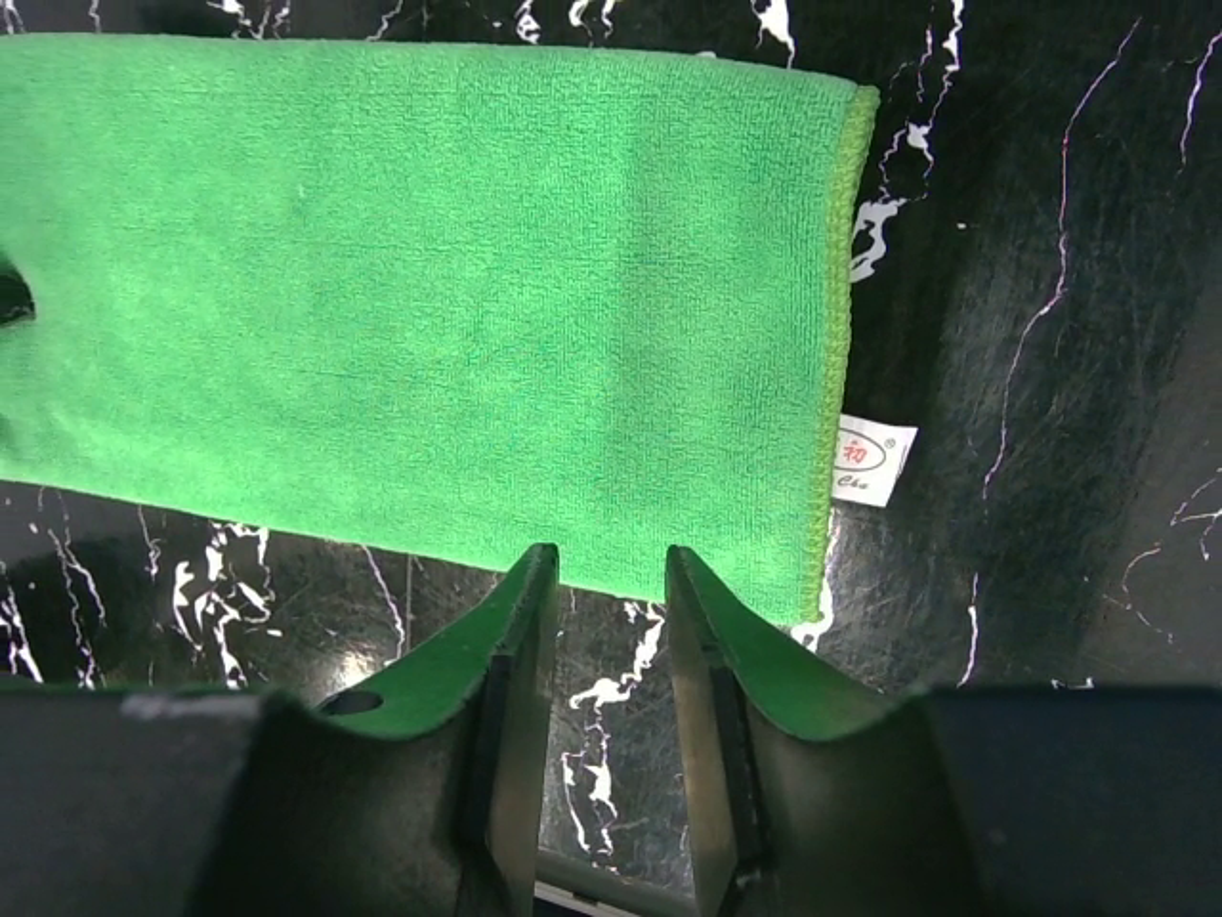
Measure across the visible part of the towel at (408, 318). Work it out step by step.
True size ≈ 14.7 cm
Edge pixels: (382, 546), (441, 45)
Size in pixels = √((441 − 382)² + (546 − 45)²) = 504 px
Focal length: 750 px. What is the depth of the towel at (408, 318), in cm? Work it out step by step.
Depth = focal length × true size ÷ size in pixels = 750 × 14.7 ÷ 504 = 21.9 cm
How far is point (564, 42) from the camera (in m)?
0.196
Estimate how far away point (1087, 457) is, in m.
0.191
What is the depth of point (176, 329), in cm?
23.9
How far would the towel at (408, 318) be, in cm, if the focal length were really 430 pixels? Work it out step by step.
Depth = focal length × true size ÷ size in pixels = 430 × 14.7 ÷ 504 = 12.5 cm
